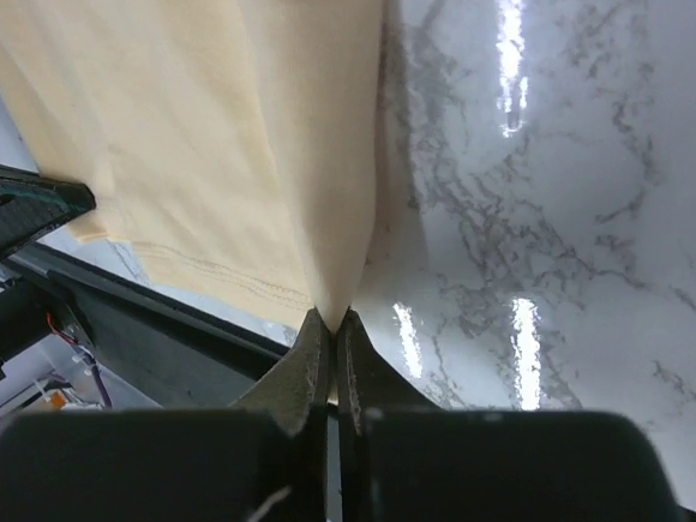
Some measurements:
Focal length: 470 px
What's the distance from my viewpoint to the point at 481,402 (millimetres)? About 151 mm.
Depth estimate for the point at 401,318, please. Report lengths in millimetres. About 153 mm.
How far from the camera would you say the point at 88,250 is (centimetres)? About 32.6 cm.
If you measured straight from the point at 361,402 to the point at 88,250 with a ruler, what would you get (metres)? About 0.311 m.
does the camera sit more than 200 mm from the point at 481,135 No.
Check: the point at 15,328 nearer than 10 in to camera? No.
